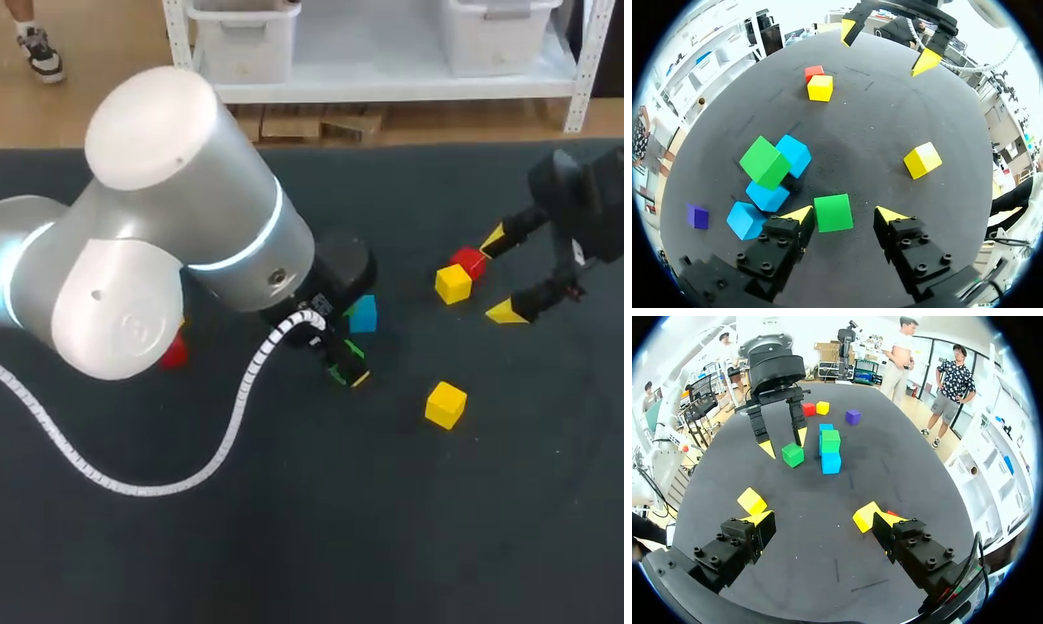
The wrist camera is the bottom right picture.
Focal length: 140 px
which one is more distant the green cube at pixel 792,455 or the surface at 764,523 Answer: green cube at pixel 792,455
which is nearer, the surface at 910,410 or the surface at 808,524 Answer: surface at 808,524
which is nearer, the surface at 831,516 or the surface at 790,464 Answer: surface at 831,516
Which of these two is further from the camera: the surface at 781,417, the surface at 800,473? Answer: surface at 781,417
